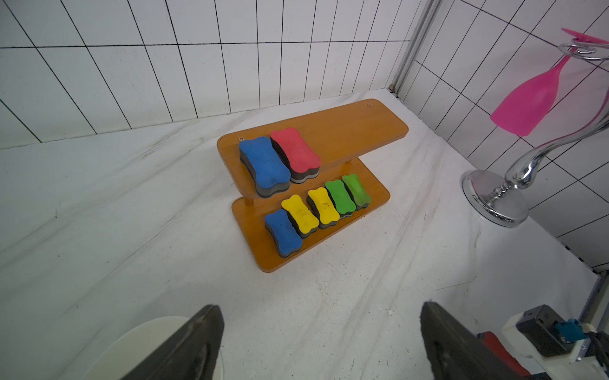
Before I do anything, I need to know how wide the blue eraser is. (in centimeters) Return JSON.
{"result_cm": 3.5}
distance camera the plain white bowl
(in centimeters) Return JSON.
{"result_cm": 21.6}
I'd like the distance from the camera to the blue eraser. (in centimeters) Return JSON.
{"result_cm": 33.3}
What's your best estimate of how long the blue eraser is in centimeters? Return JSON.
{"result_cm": 6.8}
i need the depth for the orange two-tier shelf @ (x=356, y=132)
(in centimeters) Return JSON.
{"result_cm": 32.3}
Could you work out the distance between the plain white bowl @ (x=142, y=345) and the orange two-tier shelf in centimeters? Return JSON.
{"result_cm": 34.8}
